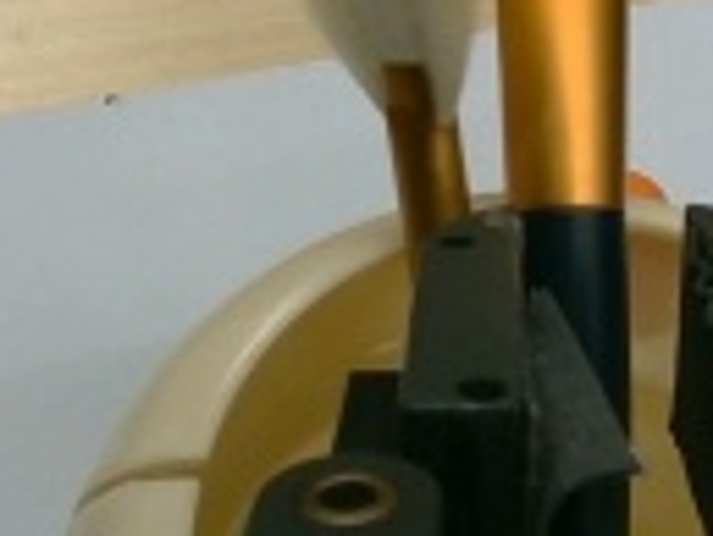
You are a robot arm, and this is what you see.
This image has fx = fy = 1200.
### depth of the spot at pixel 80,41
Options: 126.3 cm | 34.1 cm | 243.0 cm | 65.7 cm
34.1 cm

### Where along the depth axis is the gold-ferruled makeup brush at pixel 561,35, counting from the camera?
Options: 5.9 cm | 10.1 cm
10.1 cm

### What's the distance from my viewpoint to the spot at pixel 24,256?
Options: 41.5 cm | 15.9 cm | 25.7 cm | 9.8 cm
25.7 cm

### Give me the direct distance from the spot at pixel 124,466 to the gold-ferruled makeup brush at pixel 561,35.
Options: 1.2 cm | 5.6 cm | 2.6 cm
5.6 cm

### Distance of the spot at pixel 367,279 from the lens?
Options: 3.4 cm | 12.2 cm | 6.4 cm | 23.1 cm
12.2 cm

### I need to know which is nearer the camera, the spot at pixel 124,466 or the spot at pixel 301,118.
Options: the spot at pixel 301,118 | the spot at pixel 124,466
the spot at pixel 124,466

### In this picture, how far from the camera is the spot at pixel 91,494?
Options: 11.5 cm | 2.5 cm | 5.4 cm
11.5 cm

